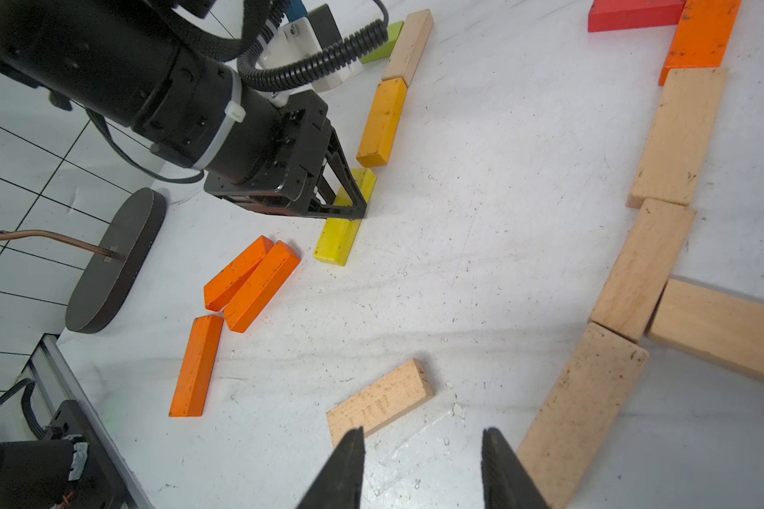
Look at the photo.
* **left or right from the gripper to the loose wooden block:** Left.
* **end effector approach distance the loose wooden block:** 82 mm.
